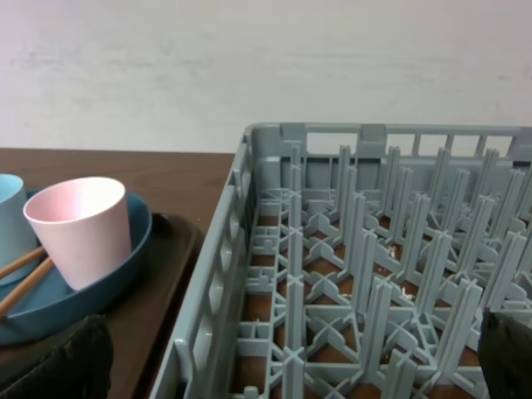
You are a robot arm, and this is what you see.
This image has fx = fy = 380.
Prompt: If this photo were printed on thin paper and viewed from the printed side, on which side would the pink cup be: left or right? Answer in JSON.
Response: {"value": "left"}

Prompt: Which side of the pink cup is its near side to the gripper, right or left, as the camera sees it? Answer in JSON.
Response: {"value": "right"}

